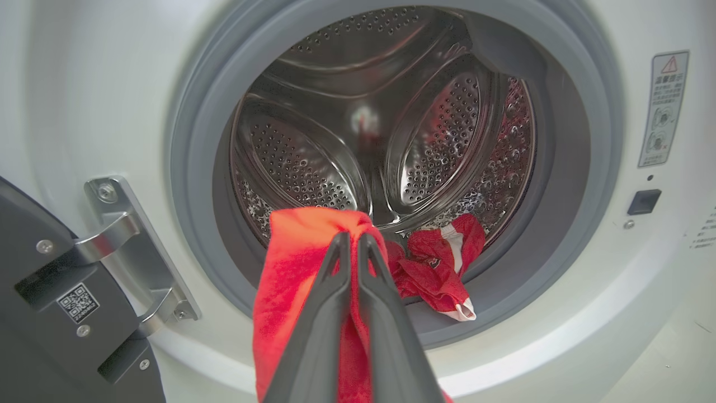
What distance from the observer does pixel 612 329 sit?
0.809 feet

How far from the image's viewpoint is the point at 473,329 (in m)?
0.258

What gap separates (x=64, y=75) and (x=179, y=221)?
99mm

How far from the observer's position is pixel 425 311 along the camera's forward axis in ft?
0.939

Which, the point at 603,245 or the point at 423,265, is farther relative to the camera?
the point at 423,265

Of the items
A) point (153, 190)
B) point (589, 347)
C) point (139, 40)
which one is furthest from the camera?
point (589, 347)

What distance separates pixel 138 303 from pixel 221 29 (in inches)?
7.50

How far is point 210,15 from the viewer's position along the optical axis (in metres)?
0.125

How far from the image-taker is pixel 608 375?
296 millimetres

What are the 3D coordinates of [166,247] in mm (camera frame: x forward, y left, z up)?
(195, 137, -36)

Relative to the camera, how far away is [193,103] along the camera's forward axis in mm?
145

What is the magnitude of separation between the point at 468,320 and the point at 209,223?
0.239 m

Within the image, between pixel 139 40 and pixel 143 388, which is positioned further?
pixel 143 388

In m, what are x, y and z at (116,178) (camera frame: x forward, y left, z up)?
(0.164, 0.148, 0.012)

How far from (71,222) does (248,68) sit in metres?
0.148

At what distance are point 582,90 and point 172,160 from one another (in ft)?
0.801

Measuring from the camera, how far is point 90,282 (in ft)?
0.497

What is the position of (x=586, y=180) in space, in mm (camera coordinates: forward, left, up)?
(189, -163, 12)

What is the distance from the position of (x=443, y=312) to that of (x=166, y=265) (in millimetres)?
248

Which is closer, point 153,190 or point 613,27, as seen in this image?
point 613,27

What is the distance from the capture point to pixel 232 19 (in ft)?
0.418

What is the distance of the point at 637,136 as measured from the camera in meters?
0.164

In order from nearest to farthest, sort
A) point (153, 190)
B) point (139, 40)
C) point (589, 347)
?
point (139, 40)
point (153, 190)
point (589, 347)
